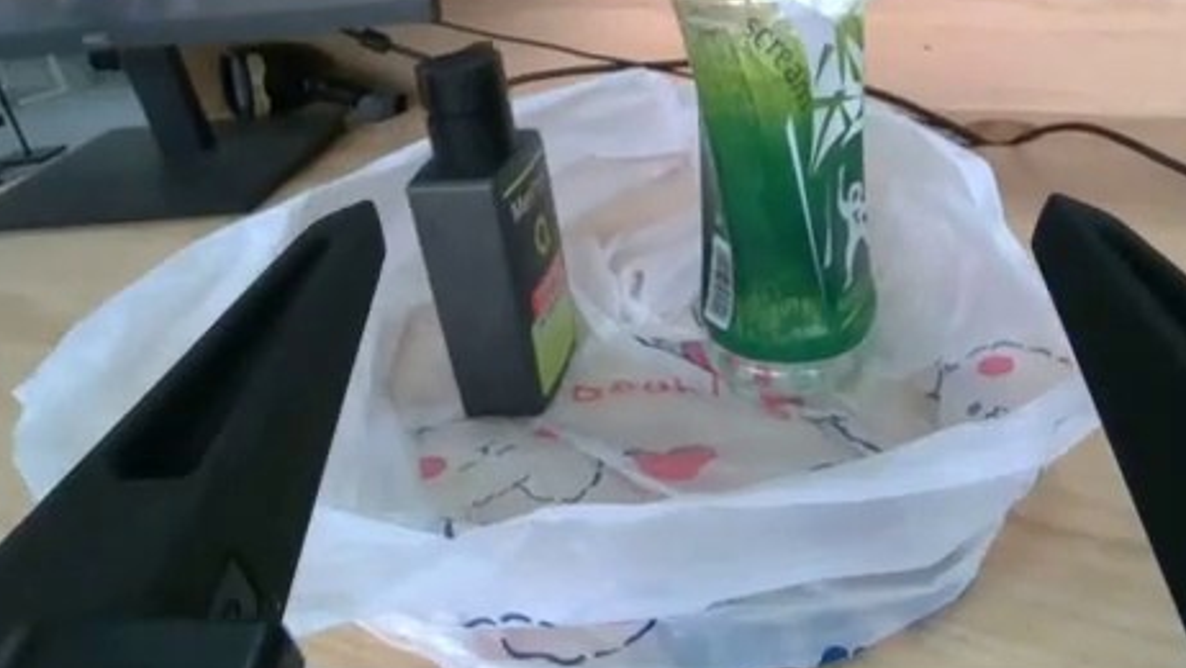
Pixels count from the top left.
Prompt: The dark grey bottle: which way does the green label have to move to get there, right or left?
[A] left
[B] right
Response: A

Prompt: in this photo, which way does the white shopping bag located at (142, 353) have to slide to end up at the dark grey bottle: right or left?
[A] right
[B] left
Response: A

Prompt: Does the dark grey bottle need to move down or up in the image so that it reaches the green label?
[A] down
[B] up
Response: B

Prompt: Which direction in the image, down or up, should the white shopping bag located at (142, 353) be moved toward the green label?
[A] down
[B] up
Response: B

